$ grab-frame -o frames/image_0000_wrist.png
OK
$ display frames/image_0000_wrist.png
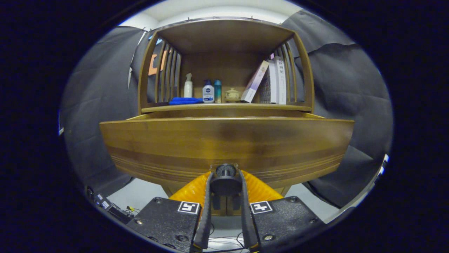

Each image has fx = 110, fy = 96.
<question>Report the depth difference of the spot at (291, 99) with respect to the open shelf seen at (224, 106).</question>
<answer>4.8 inches</answer>
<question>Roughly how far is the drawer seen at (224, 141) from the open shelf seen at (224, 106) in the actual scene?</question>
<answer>6.8 inches</answer>
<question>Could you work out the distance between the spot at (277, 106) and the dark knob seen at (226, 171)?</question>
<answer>9.8 inches</answer>
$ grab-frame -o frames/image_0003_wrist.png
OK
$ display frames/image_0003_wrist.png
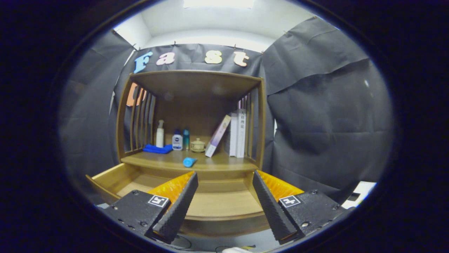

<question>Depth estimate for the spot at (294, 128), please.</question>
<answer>30.7 inches</answer>
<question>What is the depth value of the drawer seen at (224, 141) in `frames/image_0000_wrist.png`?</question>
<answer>5.3 inches</answer>
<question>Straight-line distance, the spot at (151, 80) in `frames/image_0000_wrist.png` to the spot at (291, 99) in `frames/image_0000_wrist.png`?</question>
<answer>44.4 inches</answer>
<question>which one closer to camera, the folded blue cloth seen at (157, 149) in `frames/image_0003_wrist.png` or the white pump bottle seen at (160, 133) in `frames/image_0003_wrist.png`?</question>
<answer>the folded blue cloth</answer>
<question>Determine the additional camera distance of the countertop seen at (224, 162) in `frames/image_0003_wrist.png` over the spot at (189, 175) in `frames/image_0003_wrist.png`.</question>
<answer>12.9 inches</answer>
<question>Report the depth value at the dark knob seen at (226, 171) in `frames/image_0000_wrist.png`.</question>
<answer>4.9 inches</answer>
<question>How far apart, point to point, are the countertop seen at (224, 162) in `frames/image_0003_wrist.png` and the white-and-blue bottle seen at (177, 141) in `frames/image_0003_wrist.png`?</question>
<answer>12.8 inches</answer>
